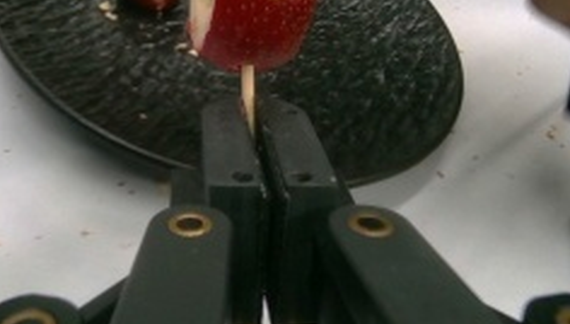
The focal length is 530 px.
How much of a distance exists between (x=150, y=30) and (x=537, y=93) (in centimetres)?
20.2

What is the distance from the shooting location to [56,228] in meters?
0.155

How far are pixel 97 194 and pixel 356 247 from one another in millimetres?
120

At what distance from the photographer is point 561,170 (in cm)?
25.6

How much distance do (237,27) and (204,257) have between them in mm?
38

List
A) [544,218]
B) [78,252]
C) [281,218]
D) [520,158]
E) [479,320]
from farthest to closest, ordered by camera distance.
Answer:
[520,158] → [544,218] → [78,252] → [281,218] → [479,320]

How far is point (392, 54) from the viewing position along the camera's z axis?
24.7 centimetres

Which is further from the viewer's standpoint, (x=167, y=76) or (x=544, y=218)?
(x=544, y=218)

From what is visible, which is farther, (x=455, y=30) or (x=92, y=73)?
(x=455, y=30)

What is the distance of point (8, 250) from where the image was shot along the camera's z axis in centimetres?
14.6

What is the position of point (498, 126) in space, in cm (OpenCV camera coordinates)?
(9.7, -1.7, 26.3)

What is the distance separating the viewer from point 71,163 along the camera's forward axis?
0.171 metres

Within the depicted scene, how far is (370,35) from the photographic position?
10.02 inches

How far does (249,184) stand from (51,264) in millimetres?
97

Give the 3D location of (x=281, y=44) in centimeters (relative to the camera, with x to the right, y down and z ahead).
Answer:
(-0.1, -1.9, 8.6)

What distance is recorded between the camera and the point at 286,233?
79 millimetres

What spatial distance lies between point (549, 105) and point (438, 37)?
7.5 centimetres

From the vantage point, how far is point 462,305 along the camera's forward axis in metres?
0.061

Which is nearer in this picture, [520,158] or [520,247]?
[520,247]

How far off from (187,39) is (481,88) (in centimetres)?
15.3

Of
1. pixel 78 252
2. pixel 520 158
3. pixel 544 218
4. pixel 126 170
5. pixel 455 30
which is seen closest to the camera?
pixel 78 252

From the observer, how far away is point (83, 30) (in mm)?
193

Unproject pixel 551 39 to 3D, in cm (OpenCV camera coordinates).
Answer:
(15.6, -7.4, 33.6)
